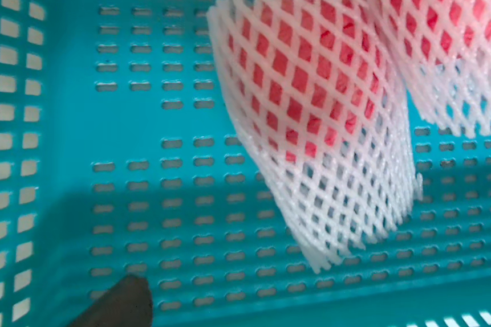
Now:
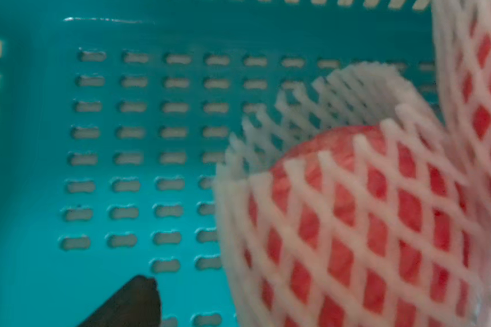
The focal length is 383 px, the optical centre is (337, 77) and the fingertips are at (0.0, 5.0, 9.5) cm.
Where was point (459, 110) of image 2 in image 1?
out of view
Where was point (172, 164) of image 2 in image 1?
[174, 35]
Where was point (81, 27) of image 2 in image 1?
out of view
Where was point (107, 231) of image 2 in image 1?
[129, 79]
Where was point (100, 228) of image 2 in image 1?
[123, 77]
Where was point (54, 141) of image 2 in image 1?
[87, 15]
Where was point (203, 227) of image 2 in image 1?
[198, 79]
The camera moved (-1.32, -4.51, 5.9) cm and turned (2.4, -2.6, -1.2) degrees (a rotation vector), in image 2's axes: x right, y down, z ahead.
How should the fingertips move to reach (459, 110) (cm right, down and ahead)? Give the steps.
Same point in image 1: out of view, so can't triangulate
Estimated depth ~ 10.0 cm
Right of the camera = (x - centre x) * depth / focal length = (459 - 337) * 10.0 / 383 = 3.2 cm
Down from the camera = (y - centre y) * depth / focal length = (110 - 77) * 10.0 / 383 = 0.9 cm
Offset = (right, down, depth) - fingertips = (3.2, 0.9, 10.0) - (0.0, 5.0, 9.5) = (3.2, -4.1, 0.5) cm
Between the fingers? no
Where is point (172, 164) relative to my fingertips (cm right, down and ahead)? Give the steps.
Same point in image 1: (174, 35)
Lens distortion: small
With the camera's turn undone = (174, 35) rotated by (-2.4, 2.6, 1.2) degrees = (195, 49)
Disparity in y = 49 - 164 = -115 px
Pixels from centre = 49 - 77 = -28 px
Depth = (focal length * move down - pixels from centre * move ahead) / disparity = (383 * (-4.51) - (-28) * 5.9) / (-115) = (-1727.33 - (-165.2)) / (-115) = -1562.13 / (-115) = 13.6 cm
Right of the camera ~ -5.9 cm
Down from the camera ~ 2.9 cm
Offset = (right, down, depth) - fingertips = (-5.9, 2.9, 13.6) - (0.0, 5.0, 9.5) = (-5.9, -2.1, 4.1) cm
Between the fingers? no
